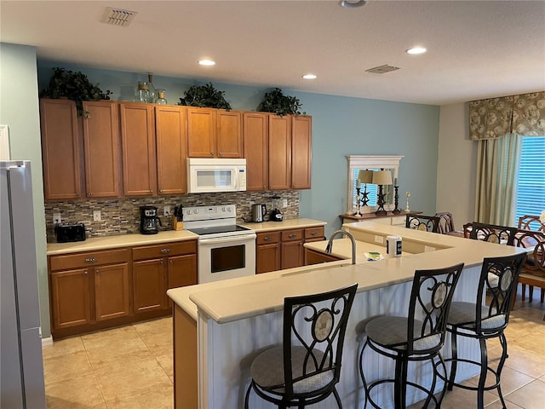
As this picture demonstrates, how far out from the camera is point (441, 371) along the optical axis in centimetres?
293

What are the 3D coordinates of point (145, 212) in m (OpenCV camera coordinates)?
(-1.38, 0.09, 4.33)

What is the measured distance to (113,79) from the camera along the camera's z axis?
4.21 m

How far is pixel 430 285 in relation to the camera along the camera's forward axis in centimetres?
266

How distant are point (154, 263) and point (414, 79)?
3601mm

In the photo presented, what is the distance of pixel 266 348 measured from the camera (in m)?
2.00

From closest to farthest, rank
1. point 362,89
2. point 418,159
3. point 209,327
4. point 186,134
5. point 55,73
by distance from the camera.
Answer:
point 209,327 → point 55,73 → point 186,134 → point 362,89 → point 418,159

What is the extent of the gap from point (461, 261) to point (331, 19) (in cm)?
182

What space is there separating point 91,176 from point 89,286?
1.06m

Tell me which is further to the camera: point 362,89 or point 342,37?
point 362,89

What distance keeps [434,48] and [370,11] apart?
45.2 inches

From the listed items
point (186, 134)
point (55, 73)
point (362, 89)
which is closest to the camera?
point (55, 73)

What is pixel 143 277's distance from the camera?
159 inches

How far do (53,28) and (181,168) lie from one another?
184 cm

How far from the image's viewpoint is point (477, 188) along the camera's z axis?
6.41 meters

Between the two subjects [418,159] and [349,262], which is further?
[418,159]

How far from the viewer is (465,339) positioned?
298cm

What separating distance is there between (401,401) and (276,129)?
3.48 m

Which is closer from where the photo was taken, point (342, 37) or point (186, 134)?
point (342, 37)

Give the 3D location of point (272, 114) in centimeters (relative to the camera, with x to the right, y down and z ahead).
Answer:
(1, -112, 496)

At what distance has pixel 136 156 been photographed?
4117mm

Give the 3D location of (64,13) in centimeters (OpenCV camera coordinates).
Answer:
(-132, -121, 254)

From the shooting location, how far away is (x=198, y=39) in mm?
3078
